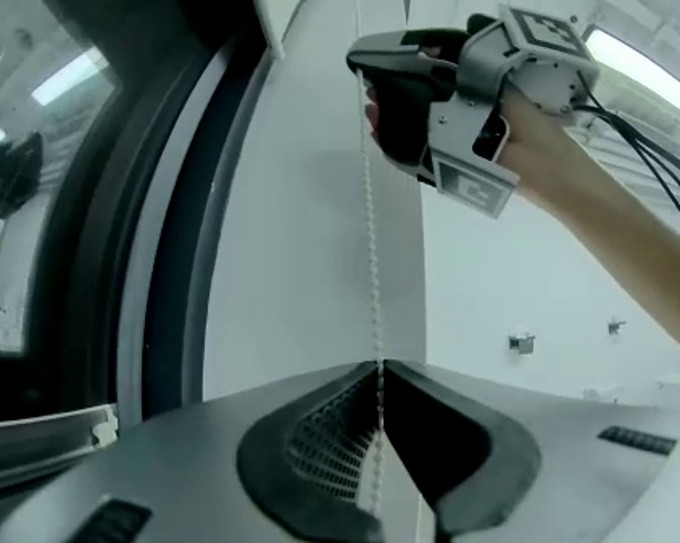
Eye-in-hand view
Going by depth from the camera, is pixel [455, 348] the nearer one relative to pixel [472, 68]? Answer yes or no.
=> no
How far is pixel [579, 102] from where the picture was taken (millimetres)?
=> 100 millimeters
In this image, which is closer: pixel [542, 324] or pixel [295, 331]?
=> pixel [295, 331]
What's the distance from my viewpoint to pixel [313, 194] (millimetres)?
=> 291 millimeters
Kindly provide the distance between pixel [303, 207] and pixel [472, 68]. [millimetres]
=> 229 millimeters
Report the point-to-point distance between pixel [295, 331] and pixel [313, 194]. [millimetres]
=> 162 millimeters
Pixel [303, 207] is how far from the camera (millimetres)?
=> 290 millimeters
Measure the straight-line distance from pixel [579, 102] to pixel [542, 324]. [millimetres]
=> 2615 millimeters
